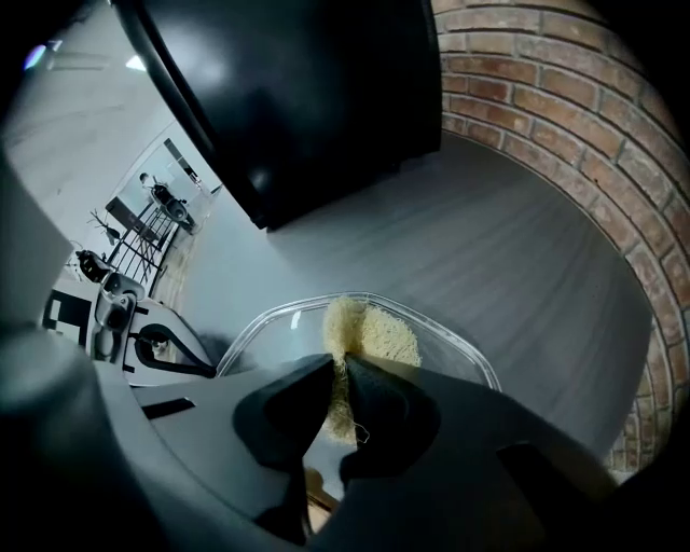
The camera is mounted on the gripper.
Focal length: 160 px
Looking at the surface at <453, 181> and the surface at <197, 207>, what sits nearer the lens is the surface at <453, 181>.
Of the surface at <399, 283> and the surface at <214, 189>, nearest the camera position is the surface at <399, 283>.
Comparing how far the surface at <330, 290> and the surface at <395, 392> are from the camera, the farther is the surface at <330, 290>.
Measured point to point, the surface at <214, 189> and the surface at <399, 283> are 4.68 meters apart.
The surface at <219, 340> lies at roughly 0.18 meters from the camera.
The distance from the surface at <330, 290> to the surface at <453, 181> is 0.27 meters.
